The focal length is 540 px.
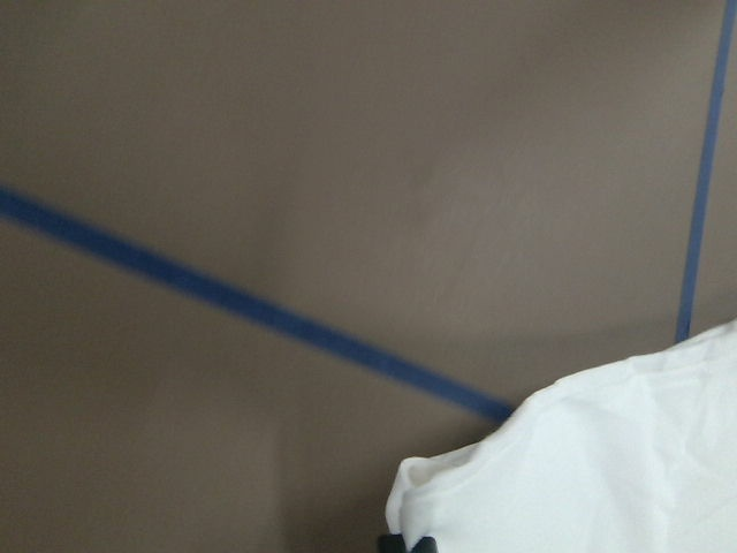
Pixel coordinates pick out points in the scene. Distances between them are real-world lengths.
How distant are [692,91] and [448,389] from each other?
29.7 cm

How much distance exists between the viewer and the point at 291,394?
8.93 inches

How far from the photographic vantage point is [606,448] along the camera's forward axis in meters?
0.272

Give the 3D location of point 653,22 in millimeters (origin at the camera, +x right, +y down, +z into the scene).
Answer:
(203, -183, 380)

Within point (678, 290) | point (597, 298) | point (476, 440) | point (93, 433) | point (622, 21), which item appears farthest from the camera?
point (622, 21)

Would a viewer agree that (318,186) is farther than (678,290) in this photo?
No

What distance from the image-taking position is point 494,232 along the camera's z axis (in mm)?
288

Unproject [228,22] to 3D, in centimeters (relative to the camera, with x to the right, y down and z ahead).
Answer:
(-6.8, -12.5, 26.0)

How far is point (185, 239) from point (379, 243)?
0.293 ft

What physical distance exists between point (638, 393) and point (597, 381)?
0.031 meters

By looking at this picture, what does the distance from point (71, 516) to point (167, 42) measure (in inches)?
7.96

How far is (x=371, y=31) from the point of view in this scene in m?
0.290

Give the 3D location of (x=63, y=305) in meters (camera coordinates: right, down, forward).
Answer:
(-0.116, 0.010, 0.204)

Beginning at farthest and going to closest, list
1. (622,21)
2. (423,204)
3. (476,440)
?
(622,21)
(423,204)
(476,440)

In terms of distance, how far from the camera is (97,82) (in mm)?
230

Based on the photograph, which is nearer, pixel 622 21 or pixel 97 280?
pixel 97 280

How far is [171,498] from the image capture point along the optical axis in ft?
0.658

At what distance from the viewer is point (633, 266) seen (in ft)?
1.053

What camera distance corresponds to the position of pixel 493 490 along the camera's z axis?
0.228 meters

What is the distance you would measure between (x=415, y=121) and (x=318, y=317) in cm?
12.1

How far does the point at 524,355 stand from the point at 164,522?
182 millimetres

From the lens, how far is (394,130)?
0.920 ft

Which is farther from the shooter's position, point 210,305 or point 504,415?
point 504,415
